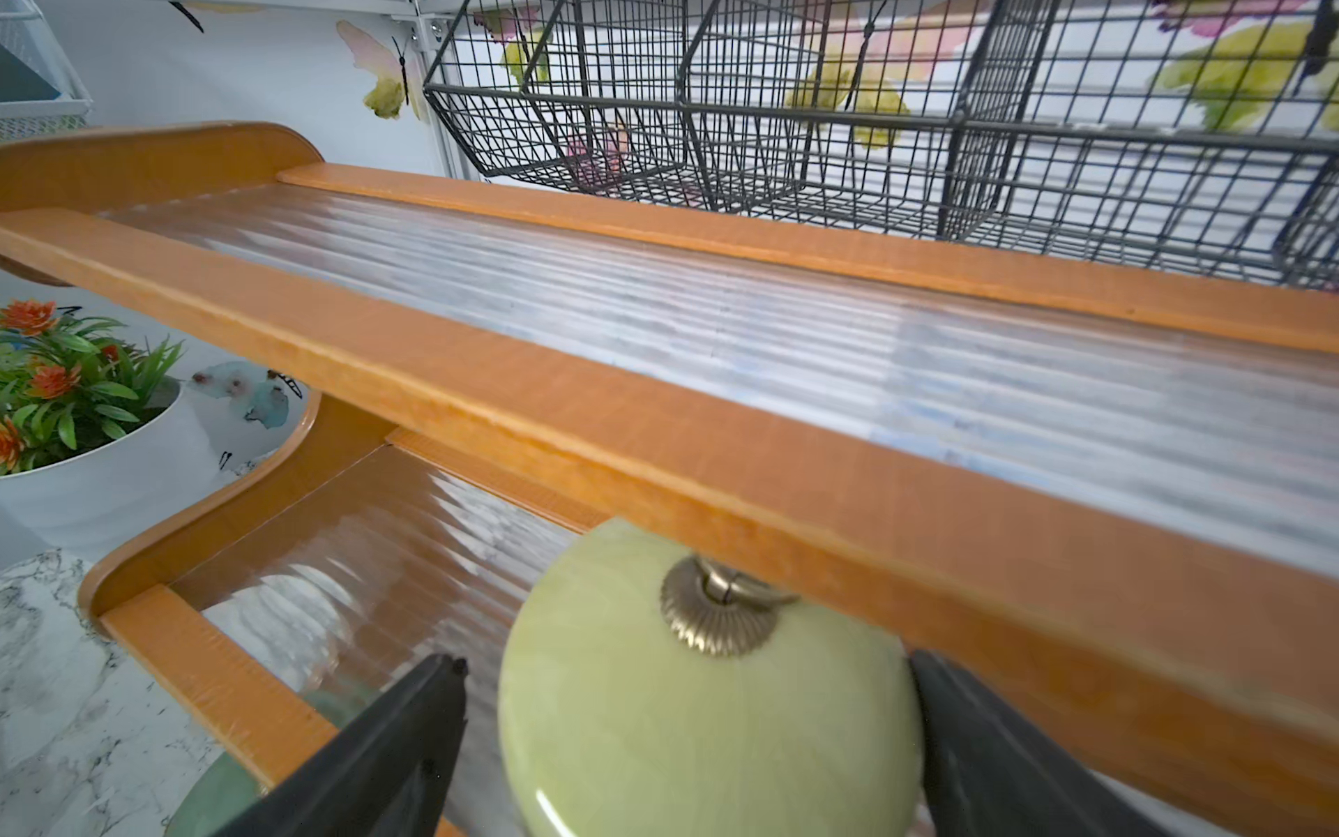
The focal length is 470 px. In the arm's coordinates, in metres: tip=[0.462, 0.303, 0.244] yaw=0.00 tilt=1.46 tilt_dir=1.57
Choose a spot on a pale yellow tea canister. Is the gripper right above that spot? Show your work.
Pale yellow tea canister: at (696, 725)
Going straight down, the gripper lands at: (675, 682)
Offset right in the picture ≈ 0.003 m
Offset up in the picture ≈ -0.016 m
Picture right, in the arm's axes = (cos(yaw), sin(yaw)) = (cos(0.00), sin(0.00)) = (1.000, 0.000)
Picture up, in the arm's axes = (-sin(yaw), cos(yaw)) = (0.000, 1.000)
Move = offset right * picture right + offset up * picture up = 0.003 * (1.000, 0.000) + (-0.016) * (0.000, 1.000) = (0.003, -0.016) m
Target = tip + move = (0.462, 0.303) + (0.003, -0.016) = (0.465, 0.287) m
Distance to move = sqrt(0.003^2 + (-0.016)^2) = 0.016 m
Lined up (within 0.02 m)? 0.016 < 0.02, so yes
